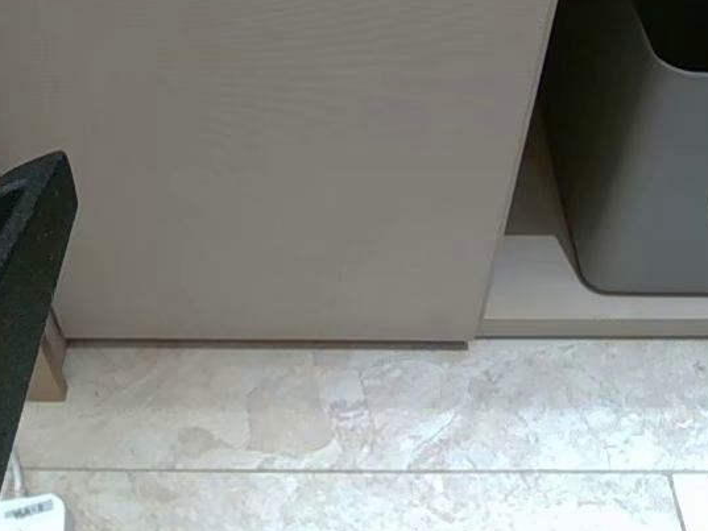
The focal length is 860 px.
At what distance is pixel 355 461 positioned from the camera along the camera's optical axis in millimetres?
814

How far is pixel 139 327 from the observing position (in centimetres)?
84.4

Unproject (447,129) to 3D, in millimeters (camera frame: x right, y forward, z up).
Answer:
(68, 646, 102)

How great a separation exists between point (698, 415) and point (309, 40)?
21.44 inches

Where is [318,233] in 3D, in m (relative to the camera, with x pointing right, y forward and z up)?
(-0.032, 0.736, 0.028)

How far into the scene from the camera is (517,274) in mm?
903

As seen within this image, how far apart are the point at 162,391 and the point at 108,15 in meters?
0.42

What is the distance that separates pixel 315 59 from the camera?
58.9cm

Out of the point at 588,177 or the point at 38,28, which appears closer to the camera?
the point at 38,28

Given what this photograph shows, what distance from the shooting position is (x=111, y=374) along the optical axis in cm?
86.5

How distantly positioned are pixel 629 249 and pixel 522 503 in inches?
10.07

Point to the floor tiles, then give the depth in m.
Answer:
(377,471), 0.809 m

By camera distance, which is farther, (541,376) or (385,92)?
(541,376)

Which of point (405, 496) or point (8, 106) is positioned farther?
point (405, 496)

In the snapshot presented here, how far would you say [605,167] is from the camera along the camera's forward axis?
0.79m

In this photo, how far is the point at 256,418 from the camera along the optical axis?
2.750 ft

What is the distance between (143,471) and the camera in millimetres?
805

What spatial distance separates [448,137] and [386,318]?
0.24 meters
